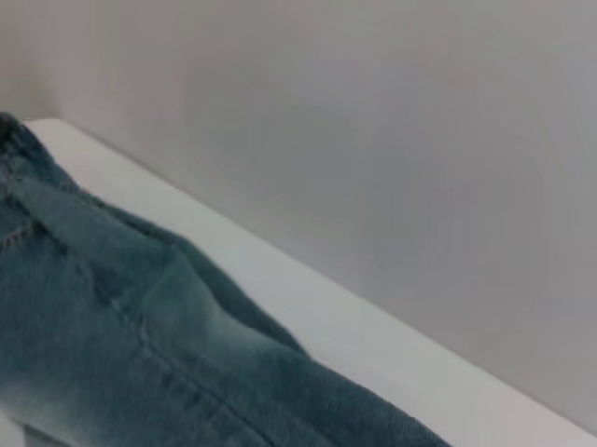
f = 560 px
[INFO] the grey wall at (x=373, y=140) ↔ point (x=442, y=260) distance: 10 cm
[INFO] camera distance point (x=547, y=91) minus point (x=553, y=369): -6 cm
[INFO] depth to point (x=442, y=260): 41 cm
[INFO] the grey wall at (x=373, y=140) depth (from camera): 42 cm
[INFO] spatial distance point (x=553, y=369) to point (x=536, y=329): 3 cm
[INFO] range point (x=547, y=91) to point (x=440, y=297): 17 cm
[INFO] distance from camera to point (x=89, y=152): 72 cm
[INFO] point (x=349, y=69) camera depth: 41 cm
